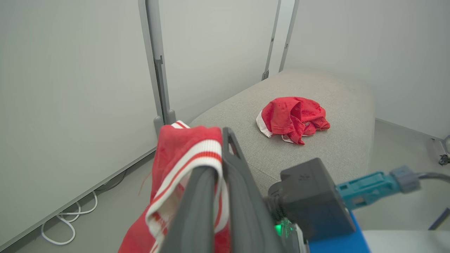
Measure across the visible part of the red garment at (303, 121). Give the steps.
Real span ≈ 22.0 cm
Edge pixels: (261, 111), (329, 127)
Span in pixels = sqrt((329 - 261)^2 + (127 - 111)^2) = 70 px
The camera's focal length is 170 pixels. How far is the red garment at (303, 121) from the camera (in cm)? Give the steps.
Depth = focal length * real span / span in pixels = 170 * 22.0 / 70 = 53.4 cm
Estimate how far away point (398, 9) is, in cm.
91.7
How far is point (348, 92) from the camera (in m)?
0.838
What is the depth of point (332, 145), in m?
0.494
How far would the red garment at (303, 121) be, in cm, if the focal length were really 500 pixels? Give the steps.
Depth = focal length * real span / span in pixels = 500 * 22.0 / 70 = 157.1 cm
